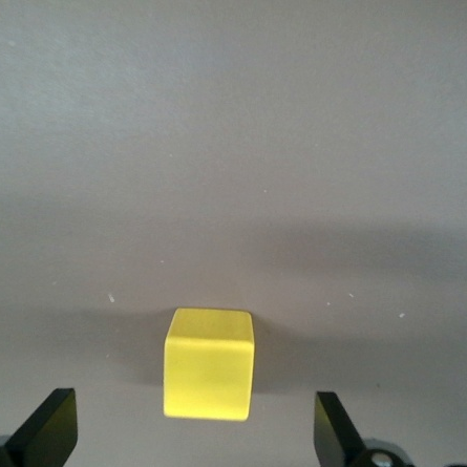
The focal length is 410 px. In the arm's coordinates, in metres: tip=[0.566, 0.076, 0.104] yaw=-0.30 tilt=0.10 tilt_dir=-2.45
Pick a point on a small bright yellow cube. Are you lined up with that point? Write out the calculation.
Small bright yellow cube: at (208, 372)
Spot straight below the gripper: (211, 338)
Error right in the picture ≈ -0.003 m
Error up in the picture ≈ -0.018 m
Picture right, in the arm's axes = (cos(yaw), sin(yaw)) = (cos(-0.30), sin(-0.30)) = (0.955, -0.296)
Picture up, in the arm's axes = (-sin(yaw), cos(yaw)) = (0.296, 0.955)
Move = error right × picture right + error up × picture up = -0.003 × (0.955, -0.296) + (-0.018) × (0.296, 0.955) = (-0.008, -0.016) m
Goal = tip + move = (0.566, 0.076) + (-0.008, -0.016) = (0.558, 0.060) m
Length of the move = √((-0.008)² + (-0.016)²) = 0.018 m
Lined up (within 0.02 m)? 0.018 < 0.02, so yes
